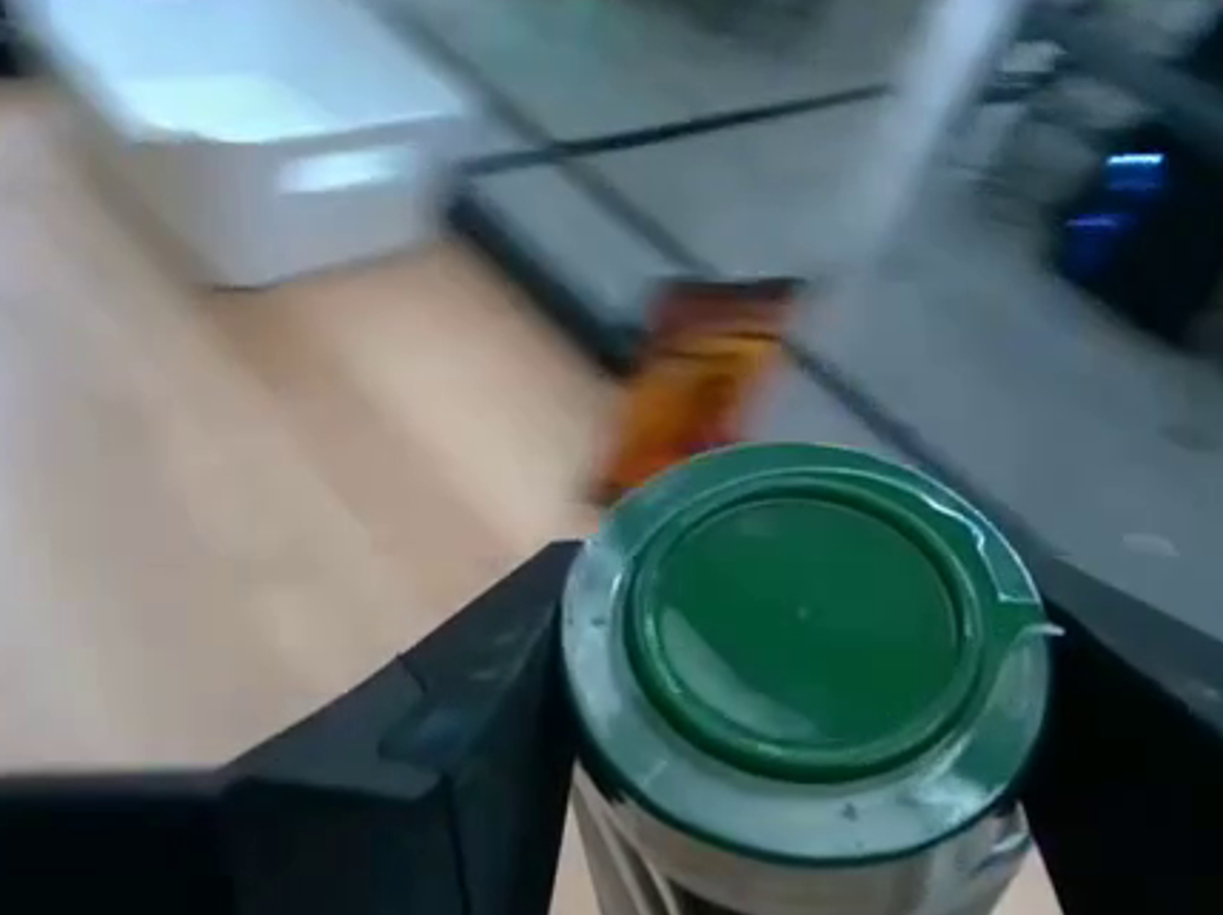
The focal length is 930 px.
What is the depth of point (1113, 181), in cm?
264.8
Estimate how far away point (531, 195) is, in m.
2.193
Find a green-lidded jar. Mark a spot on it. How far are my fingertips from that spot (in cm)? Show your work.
Where the fingertips would meet: at (776, 583), depth ≈ 10.9 cm
Green-lidded jar: at (808, 659), depth ≈ 7.9 cm
Forward = object depth − fingertip depth = 7.9 − 10.9 = -3.0 cm
Right of the fingertips ≈ 0.0 cm
Down from the fingertips ≈ 0.1 cm
Total distance = √(forward² + right² + down²) = √((-3.0)² + 0.0² + 0.1²) = 3.0 cm
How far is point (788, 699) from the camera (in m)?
0.076
